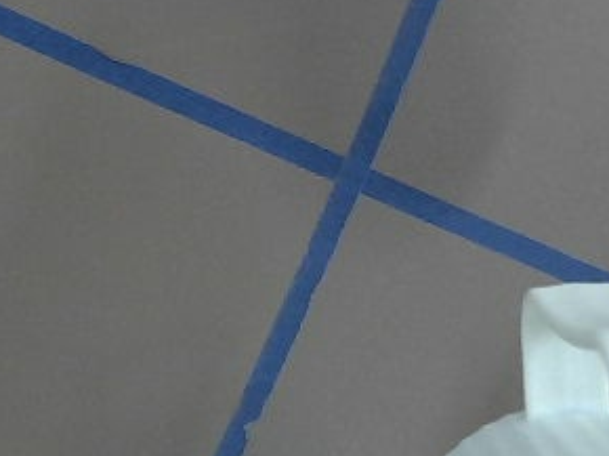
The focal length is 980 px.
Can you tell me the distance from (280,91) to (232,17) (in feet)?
0.101

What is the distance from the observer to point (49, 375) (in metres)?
0.366

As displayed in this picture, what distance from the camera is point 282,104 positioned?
35.6 centimetres

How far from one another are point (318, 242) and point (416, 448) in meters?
0.088

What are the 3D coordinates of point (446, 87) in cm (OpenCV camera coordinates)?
(5.2, -5.1, 35.6)

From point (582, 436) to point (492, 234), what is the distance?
183 millimetres

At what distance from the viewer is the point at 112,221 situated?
0.360 m

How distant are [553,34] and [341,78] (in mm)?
79

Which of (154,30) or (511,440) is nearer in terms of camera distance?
(511,440)

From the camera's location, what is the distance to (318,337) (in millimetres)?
366

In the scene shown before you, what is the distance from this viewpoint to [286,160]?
358 millimetres

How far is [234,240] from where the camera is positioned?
361mm

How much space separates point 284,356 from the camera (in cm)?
36.7

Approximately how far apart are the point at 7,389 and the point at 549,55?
23.4 centimetres

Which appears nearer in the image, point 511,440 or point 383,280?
point 511,440

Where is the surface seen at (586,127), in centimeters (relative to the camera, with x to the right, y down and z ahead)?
(10.5, -3.7, 35.8)

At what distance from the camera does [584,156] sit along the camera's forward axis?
35.9cm

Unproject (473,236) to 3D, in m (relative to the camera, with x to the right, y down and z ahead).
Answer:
(0.063, 0.003, 0.362)

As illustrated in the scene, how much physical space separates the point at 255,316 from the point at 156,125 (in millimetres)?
79

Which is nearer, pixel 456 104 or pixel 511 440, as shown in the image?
pixel 511 440

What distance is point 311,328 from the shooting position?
0.366 meters
